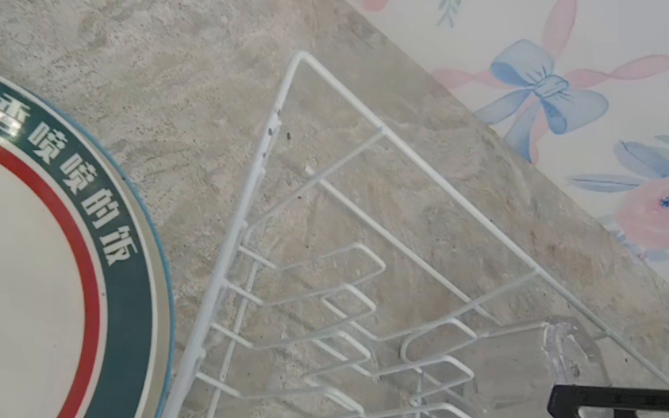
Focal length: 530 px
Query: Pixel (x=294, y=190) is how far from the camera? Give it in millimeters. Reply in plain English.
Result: From the lens, pixel (x=294, y=190) is about 367 mm away.
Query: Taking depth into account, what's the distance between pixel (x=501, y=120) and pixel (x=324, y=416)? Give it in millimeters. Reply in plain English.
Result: In the real scene, pixel (x=501, y=120) and pixel (x=324, y=416) are separated by 418 mm, point to point.
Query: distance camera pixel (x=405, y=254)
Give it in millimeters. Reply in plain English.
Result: In this image, the depth of pixel (x=405, y=254) is roughly 455 mm.
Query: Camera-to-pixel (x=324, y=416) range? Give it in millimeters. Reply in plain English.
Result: In camera coordinates, pixel (x=324, y=416) has a depth of 339 mm.
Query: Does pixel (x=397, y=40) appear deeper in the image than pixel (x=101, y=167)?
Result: yes
